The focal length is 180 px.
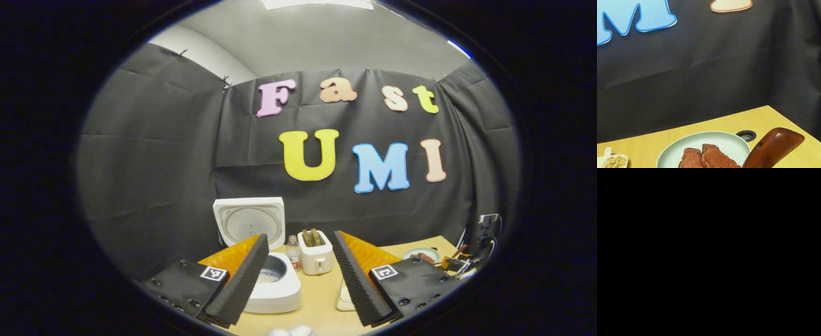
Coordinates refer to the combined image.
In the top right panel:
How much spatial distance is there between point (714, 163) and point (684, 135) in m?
0.194

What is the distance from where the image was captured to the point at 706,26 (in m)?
0.618

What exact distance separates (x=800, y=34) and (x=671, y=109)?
0.607m

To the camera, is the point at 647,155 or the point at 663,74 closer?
the point at 647,155

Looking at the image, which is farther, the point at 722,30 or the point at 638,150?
the point at 722,30

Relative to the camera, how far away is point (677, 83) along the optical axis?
620mm

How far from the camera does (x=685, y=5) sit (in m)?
0.594

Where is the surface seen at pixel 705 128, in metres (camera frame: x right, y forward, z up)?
(-0.011, 0.499, -0.145)

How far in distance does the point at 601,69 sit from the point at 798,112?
31.09 inches

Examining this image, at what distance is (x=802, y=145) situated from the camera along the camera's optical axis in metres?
0.335

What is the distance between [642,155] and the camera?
1.322 feet

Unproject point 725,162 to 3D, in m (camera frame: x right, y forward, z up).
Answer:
(0.027, 0.297, -0.163)

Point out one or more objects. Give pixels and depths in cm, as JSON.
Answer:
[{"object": "plate", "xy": [674, 155], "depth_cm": 36.3}]

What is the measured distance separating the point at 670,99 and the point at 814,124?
0.622 meters

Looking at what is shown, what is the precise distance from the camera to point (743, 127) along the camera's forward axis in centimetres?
47.0

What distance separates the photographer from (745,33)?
0.641 meters

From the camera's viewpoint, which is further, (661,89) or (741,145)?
(661,89)

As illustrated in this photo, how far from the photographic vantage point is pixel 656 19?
57.9 cm
